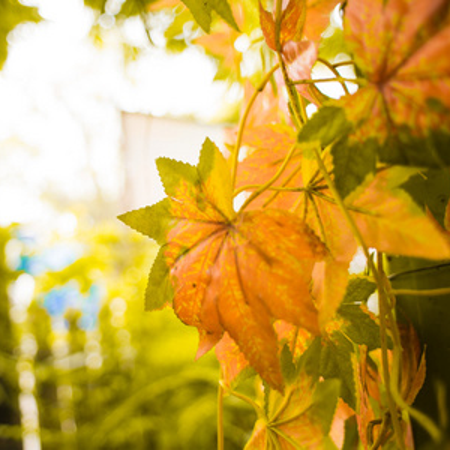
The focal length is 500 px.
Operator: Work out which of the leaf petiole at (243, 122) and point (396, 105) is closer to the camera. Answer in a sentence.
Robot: It's point (396, 105).
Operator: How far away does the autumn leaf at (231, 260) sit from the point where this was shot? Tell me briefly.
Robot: Looks like 8.3 inches.
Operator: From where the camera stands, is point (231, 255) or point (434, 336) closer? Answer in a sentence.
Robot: That's point (231, 255).
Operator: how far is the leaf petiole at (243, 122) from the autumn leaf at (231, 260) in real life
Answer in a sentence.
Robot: They're about 2.6 inches apart.
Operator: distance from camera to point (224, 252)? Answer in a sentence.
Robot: It's about 8.5 inches away.
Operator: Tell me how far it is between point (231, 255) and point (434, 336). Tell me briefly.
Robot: 5.8 inches or so.
